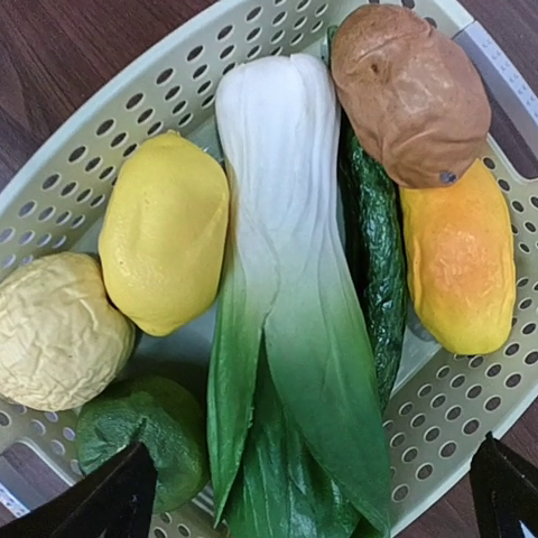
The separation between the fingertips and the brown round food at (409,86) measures 12.8 cm.
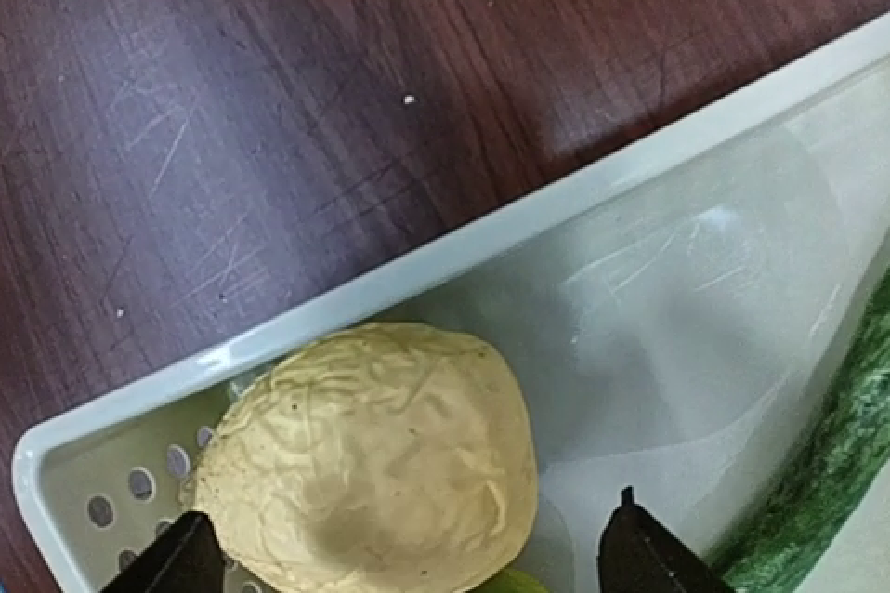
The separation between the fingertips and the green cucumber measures 12.3 cm.
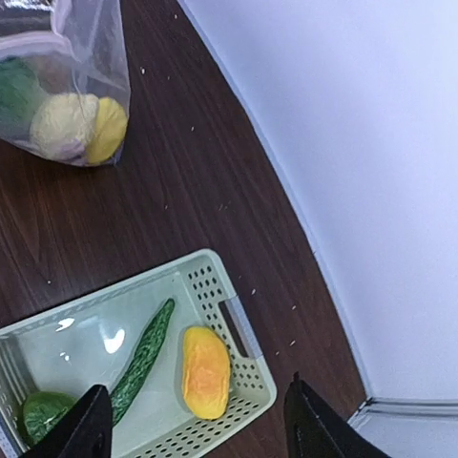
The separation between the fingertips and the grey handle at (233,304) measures 27.7 cm.
